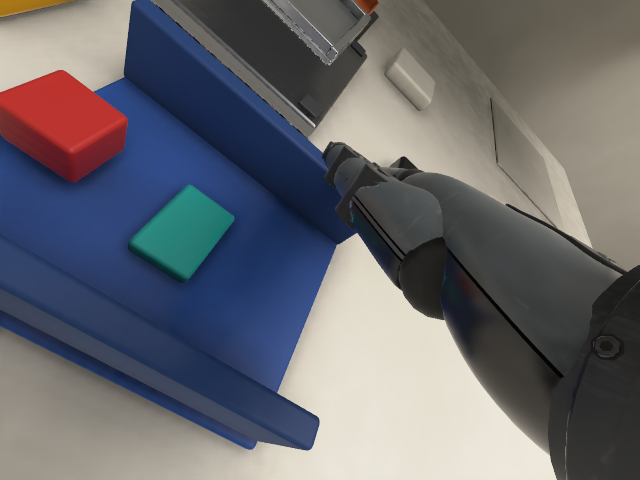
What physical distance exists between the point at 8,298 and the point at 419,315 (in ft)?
1.045

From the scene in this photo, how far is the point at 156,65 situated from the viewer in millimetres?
212

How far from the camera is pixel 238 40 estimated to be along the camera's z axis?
31.2cm

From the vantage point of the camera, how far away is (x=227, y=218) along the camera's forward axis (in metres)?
0.216

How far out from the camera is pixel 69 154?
0.148m

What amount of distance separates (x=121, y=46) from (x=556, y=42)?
143.4 cm

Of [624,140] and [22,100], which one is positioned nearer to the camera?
[22,100]

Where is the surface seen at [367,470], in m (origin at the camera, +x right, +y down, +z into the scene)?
(0.035, 0.171, 0.223)

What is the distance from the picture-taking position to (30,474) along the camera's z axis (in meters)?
0.133

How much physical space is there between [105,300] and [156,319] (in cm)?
6.6

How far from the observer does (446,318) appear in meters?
0.074

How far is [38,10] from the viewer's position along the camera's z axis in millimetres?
223

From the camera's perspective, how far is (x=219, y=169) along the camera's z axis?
9.65 inches

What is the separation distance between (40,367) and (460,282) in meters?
0.195

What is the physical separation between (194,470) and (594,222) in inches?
78.26

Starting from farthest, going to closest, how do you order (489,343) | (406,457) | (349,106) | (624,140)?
(624,140), (349,106), (406,457), (489,343)

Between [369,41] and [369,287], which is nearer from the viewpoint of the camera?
[369,287]

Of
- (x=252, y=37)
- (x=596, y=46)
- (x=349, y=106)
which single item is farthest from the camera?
(x=596, y=46)

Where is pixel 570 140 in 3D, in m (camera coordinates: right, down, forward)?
(1.076, -0.428, 1.294)

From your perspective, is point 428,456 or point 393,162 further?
point 393,162

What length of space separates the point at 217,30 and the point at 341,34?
150mm

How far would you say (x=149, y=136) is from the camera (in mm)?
221

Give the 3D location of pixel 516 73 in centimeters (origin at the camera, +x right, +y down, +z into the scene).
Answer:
(77.8, -65.9, 119.2)
